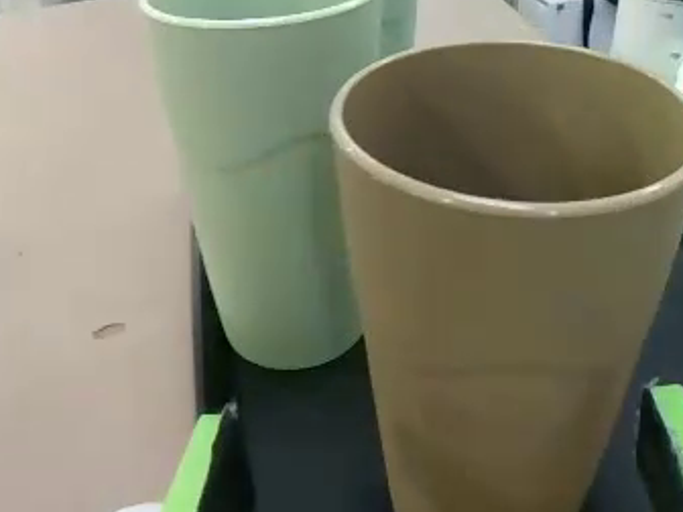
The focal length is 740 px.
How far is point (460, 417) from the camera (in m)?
0.17
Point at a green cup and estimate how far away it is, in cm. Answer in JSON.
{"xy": [261, 37], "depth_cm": 21.4}
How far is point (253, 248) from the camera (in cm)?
26.3
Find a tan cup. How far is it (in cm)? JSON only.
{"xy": [519, 179], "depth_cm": 21.7}
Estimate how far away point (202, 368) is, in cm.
27.9
